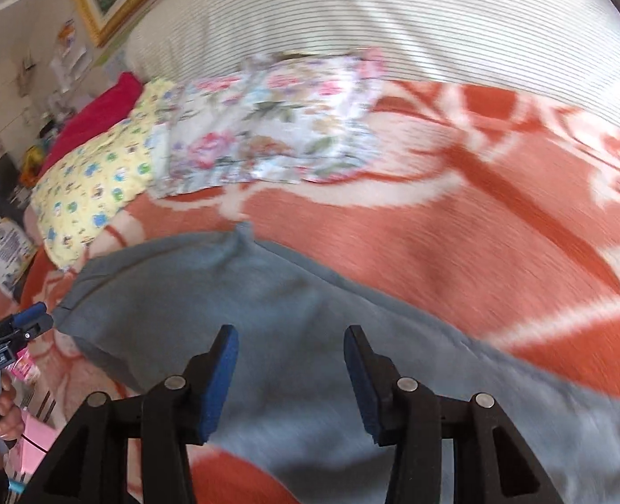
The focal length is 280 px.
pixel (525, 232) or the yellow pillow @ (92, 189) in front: Pixel (525, 232)
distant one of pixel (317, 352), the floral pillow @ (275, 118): The floral pillow @ (275, 118)
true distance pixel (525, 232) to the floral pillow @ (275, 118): 36.1 cm
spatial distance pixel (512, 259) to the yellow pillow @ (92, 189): 66.6 cm
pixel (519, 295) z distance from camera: 18.6 cm
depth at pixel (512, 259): 20.8 cm
